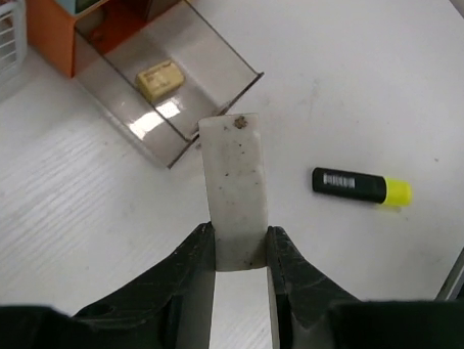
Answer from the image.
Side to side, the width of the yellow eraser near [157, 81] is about 2.3 centimeters.
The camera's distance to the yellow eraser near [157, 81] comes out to 30.4 centimeters.
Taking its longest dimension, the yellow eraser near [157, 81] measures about 3.4 centimeters.
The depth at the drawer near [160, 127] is 31.8 centimeters.
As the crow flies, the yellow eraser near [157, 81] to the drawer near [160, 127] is 3.6 centimeters.
